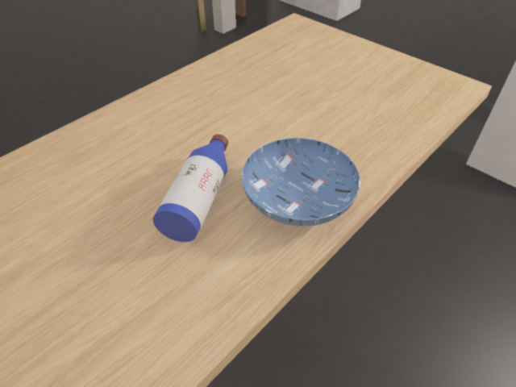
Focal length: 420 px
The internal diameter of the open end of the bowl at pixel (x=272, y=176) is 175 millimetres.
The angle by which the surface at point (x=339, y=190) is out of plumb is 62 degrees.
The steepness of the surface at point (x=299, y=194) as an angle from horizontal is 0 degrees.
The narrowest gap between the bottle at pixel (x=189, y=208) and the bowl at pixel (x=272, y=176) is 30 millimetres.
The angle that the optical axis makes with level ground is 46 degrees.
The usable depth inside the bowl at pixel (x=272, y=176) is 43 millimetres.
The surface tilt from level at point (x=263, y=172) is 33 degrees.
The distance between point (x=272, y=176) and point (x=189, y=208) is 173 millimetres.
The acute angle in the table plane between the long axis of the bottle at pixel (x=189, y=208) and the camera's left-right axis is 75 degrees.
